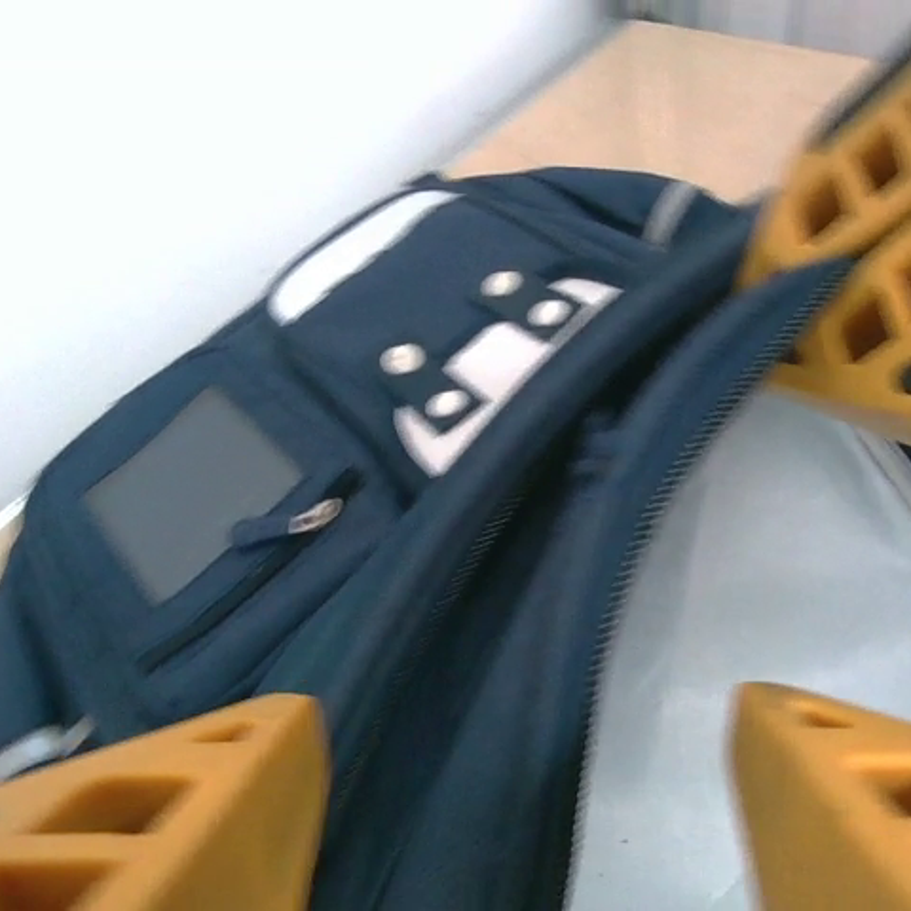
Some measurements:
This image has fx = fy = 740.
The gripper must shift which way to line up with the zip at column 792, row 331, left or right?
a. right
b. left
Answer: a.
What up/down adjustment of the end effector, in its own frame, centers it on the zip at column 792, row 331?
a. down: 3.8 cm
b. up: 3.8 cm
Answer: b.
